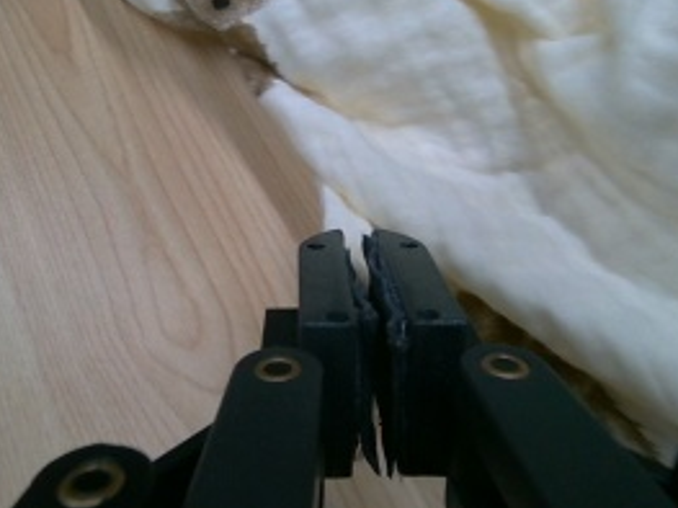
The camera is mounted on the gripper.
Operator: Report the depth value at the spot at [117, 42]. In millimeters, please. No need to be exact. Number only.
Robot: 171
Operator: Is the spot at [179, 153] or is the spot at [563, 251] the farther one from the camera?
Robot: spot at [179, 153]
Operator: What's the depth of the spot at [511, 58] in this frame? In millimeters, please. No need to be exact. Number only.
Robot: 157
